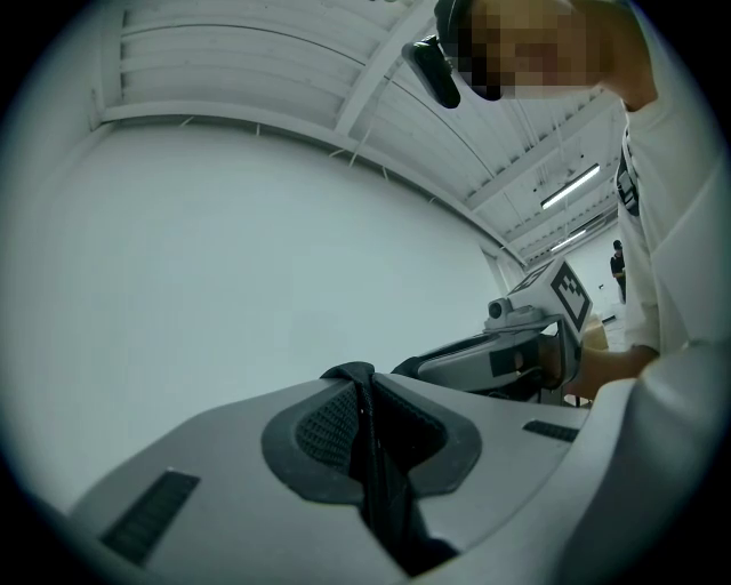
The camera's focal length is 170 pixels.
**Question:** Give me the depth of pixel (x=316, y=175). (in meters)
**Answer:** 1.089 m.

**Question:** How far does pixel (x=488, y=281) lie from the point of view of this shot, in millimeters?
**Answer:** 2084 mm.

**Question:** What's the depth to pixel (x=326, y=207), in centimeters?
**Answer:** 99.8 cm.

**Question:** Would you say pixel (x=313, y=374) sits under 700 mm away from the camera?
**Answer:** Yes.

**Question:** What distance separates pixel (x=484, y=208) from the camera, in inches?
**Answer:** 99.2 in.

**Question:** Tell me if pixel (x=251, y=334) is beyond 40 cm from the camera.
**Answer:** Yes.

